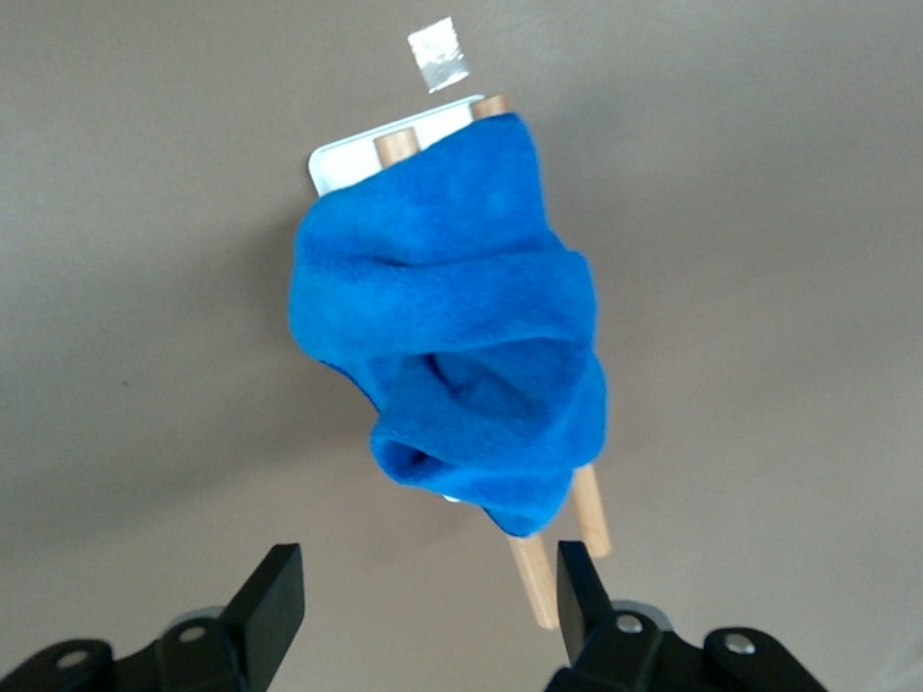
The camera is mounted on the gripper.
Q1. Tell me how wide the towel is. Roughly is fine. Write numbers in words.
A1. ten centimetres

Q2. Work out how far the towel near (447,333) is from the rods near (537,575). Roughly is fine. Write numbers in words.
A2. fourteen centimetres

